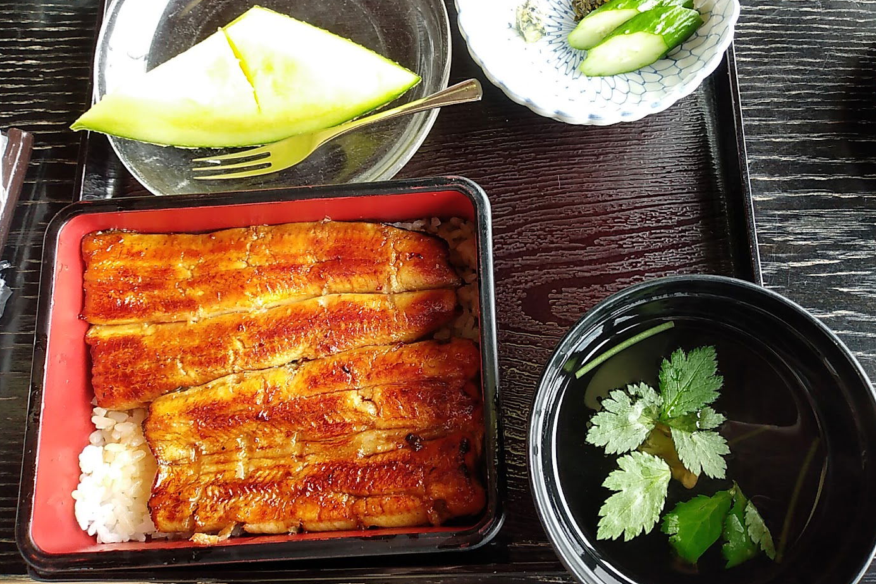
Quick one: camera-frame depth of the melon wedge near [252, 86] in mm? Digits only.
331
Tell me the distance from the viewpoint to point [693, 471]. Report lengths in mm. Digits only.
273
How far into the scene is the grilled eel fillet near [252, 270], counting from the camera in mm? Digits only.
310
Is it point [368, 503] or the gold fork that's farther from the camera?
gold fork
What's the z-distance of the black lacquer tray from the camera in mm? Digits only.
330
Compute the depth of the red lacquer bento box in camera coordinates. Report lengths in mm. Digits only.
303
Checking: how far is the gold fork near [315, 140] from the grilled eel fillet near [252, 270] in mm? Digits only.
60
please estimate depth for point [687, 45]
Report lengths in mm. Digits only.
335
